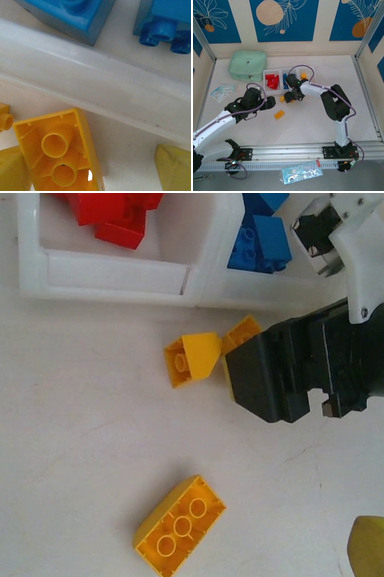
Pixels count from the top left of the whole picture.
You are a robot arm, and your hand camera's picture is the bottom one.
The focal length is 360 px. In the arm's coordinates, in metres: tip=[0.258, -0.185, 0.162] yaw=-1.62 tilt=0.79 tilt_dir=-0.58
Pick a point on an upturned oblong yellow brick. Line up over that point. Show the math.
Upturned oblong yellow brick: at (180, 526)
Going straight down, the gripper lands at: (66, 505)
Error right in the picture ≈ 0.071 m
Error up in the picture ≈ -0.016 m
Picture right, in the arm's axes = (cos(yaw), sin(yaw)) = (cos(-1.62), sin(-1.62)) = (-0.049, -0.999)
Picture up, in the arm's axes = (-sin(yaw), cos(yaw)) = (0.999, -0.049)
Move = error right × picture right + error up × picture up = 0.071 × (-0.049, -0.999) + (-0.016) × (0.999, -0.049) = (-0.019, -0.070) m
Goal = tip + move = (0.258, -0.185) + (-0.019, -0.070) = (0.239, -0.255) m
Distance to move = √((-0.019)² + (-0.070)²) = 0.073 m
Lined up to begin with (within 0.02 m)? 0.073 ≥ 0.02, so no
